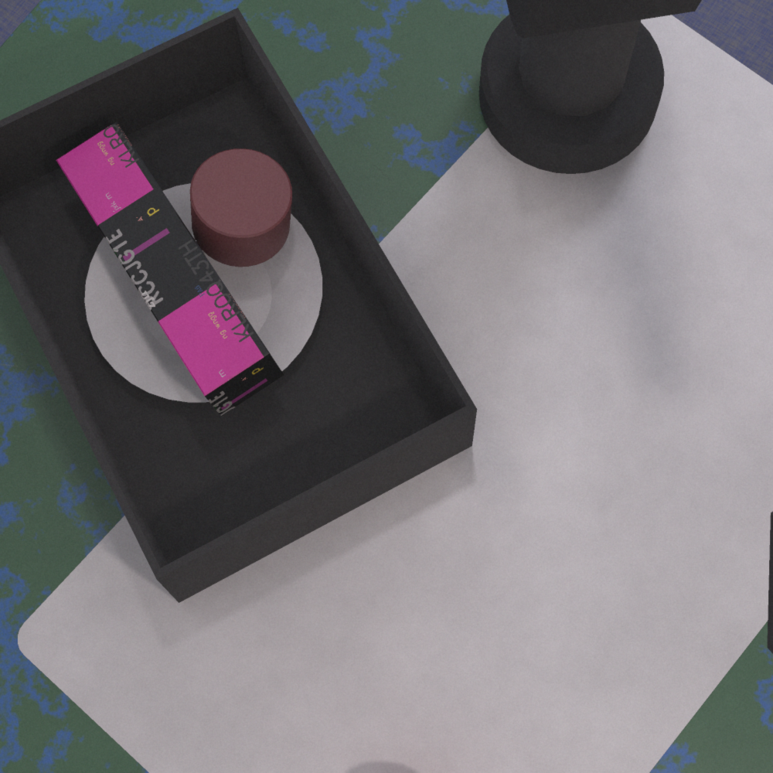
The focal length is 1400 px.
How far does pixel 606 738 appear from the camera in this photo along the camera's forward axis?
800 millimetres

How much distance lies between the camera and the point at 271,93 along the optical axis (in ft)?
2.890

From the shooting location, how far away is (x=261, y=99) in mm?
930

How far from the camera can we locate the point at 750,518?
839 millimetres

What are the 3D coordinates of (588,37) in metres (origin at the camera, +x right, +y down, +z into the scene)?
(0.116, -0.200, 0.803)

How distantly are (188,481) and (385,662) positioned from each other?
0.532 feet

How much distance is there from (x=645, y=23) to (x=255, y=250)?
320 mm

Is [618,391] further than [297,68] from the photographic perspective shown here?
No

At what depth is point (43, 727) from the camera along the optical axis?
809mm

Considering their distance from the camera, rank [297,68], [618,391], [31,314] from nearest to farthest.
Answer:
[31,314]
[618,391]
[297,68]

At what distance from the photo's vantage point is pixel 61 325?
2.901ft

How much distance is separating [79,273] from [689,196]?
397 millimetres

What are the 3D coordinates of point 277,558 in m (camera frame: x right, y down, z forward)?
(-0.065, 0.103, 0.837)

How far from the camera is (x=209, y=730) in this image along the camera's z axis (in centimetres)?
80.6

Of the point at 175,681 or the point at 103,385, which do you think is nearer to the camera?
the point at 175,681

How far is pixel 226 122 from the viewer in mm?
928

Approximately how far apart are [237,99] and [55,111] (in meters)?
0.128
